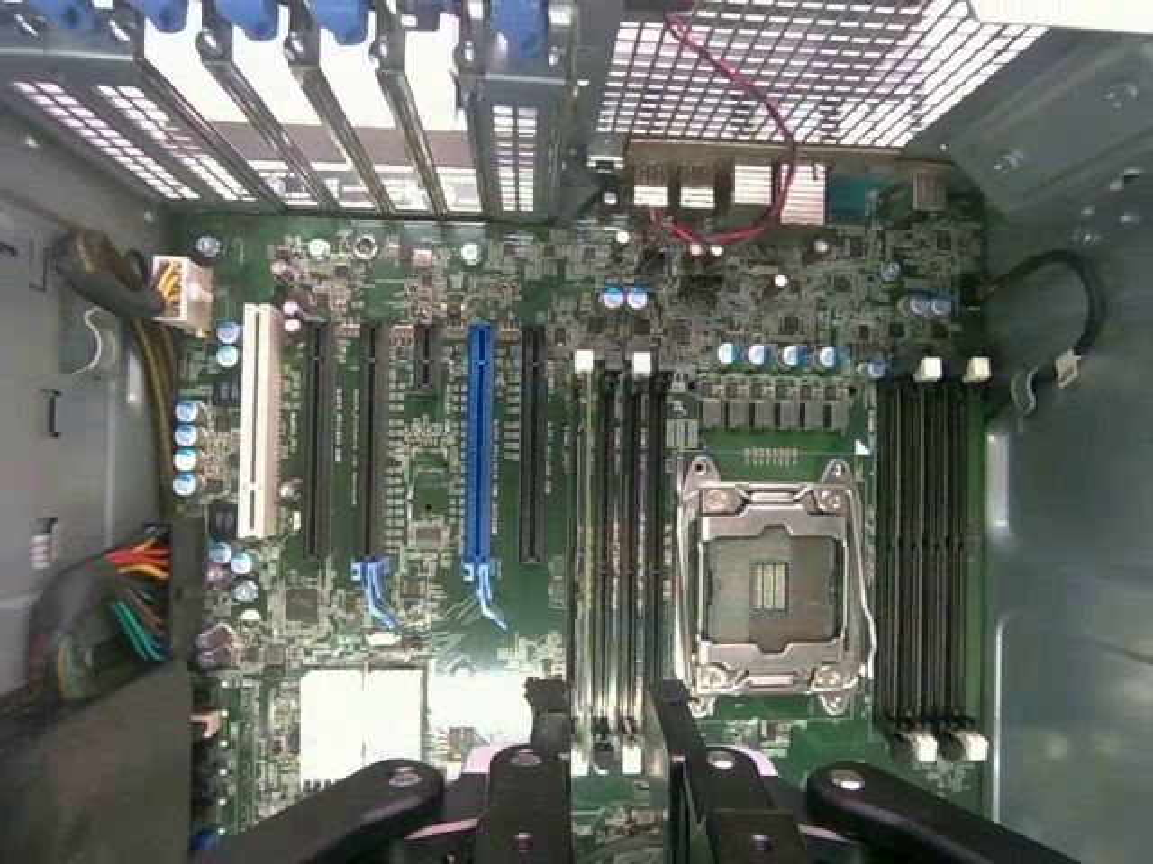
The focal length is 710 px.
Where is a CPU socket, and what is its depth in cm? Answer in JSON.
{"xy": [775, 620], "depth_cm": 28.3}
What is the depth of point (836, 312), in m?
0.291
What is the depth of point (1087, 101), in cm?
18.9
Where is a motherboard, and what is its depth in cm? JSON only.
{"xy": [602, 458], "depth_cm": 28.1}
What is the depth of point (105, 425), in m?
0.238
